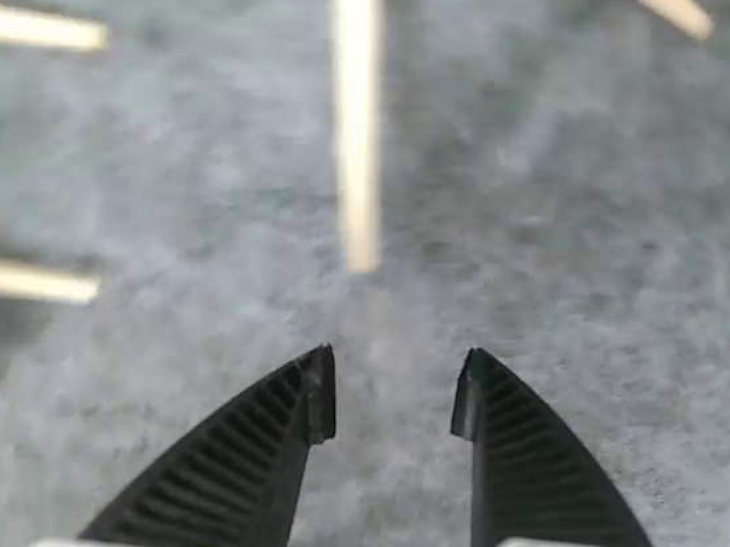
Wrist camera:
Q: Estimate, in the real 3D scene, the distance from the single chopstick at (357,113) to point (73,129).
A: About 6.0 cm.
Q: Estimate, in the real 3D scene, the distance from point (578,281) to point (159,450).
A: About 11.8 cm.
Q: Estimate, in the real 3D scene, the distance from point (584,209) to point (500,106).
A: About 2.8 cm.
Q: Estimate, in the real 3D scene, the distance from point (610,199) to point (220,276).
A: About 8.6 cm.
Q: How far is the single chopstick at (357,113) from where the picture was taken?
A: Looks like 10.6 cm.
